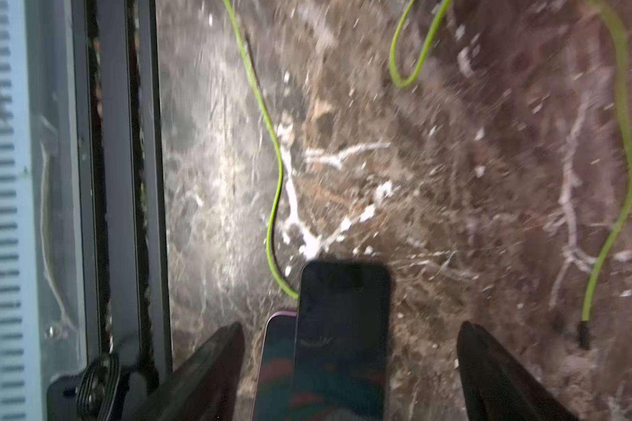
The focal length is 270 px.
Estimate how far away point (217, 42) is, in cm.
21.5
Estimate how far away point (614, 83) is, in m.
0.24
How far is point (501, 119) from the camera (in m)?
0.23
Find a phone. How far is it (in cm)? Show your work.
Pixel: (340, 347)
Edge pixels: (296, 339), (387, 344)
Span in the image = sqrt((387 - 296)^2 + (344 - 339)^2) = 91 px
Physical span ≈ 7.3 cm
Distance from the camera = focal length * physical span / span in the image = 270 * 7.3 / 91 = 21.7 cm
